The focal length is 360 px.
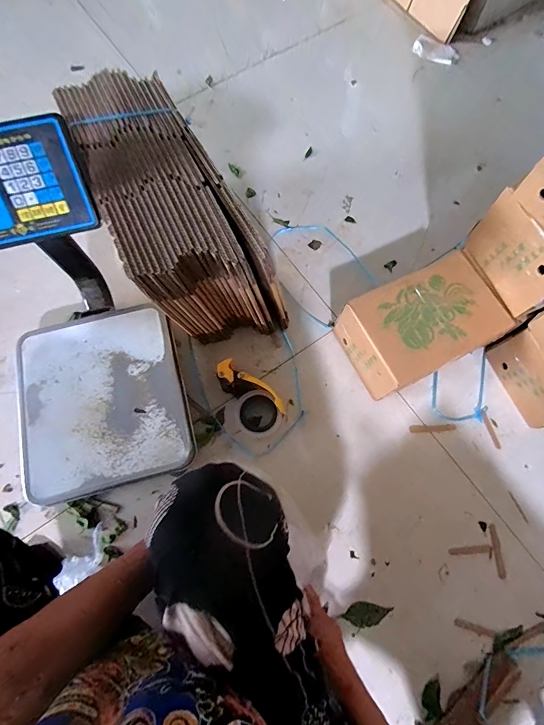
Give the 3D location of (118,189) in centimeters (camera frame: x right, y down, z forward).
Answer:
(-23.1, -26.1, 54.7)

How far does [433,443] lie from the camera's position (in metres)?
0.765

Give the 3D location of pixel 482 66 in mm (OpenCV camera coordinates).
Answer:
(650, -916, 1123)

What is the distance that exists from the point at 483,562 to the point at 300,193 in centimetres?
92.8

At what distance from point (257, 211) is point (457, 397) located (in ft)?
2.146

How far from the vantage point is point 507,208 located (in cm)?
60.6

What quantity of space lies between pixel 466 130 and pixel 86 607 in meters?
1.354

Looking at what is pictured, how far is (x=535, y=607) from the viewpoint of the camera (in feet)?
2.280

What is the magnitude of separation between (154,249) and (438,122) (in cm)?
98.5

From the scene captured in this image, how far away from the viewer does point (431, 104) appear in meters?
1.073

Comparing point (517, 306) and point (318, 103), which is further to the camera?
point (318, 103)

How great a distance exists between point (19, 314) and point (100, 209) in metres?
0.444

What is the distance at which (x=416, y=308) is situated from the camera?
67.8cm

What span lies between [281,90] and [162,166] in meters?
0.732

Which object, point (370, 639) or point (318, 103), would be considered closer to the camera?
point (370, 639)

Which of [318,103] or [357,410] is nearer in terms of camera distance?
[357,410]

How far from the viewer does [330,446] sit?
29.49 inches

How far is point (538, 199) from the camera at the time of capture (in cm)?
55.3

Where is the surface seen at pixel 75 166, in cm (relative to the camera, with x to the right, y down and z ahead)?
(-28.9, -28.9, 53.5)

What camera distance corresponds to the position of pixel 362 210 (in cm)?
93.8

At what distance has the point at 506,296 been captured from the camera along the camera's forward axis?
694 millimetres

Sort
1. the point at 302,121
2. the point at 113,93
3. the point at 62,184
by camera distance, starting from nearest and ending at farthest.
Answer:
1. the point at 62,184
2. the point at 113,93
3. the point at 302,121

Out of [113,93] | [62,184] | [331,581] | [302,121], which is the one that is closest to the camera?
[62,184]
